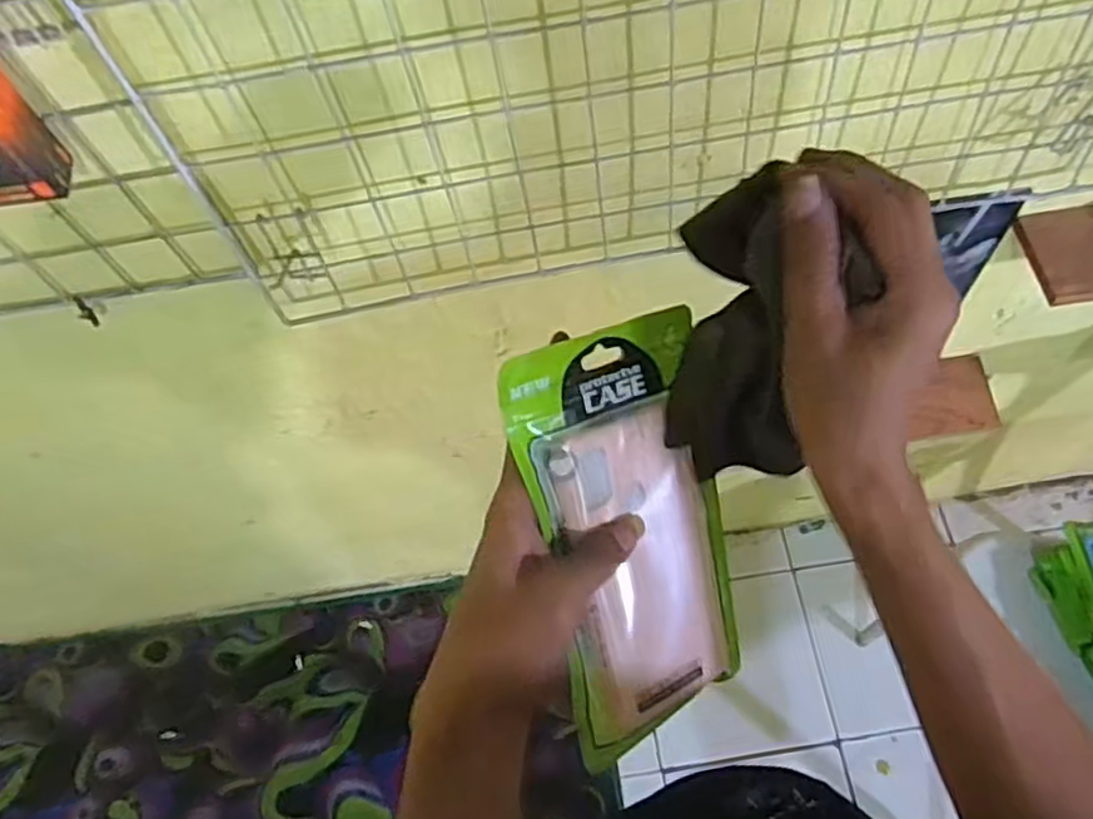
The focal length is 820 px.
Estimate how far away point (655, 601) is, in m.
0.395
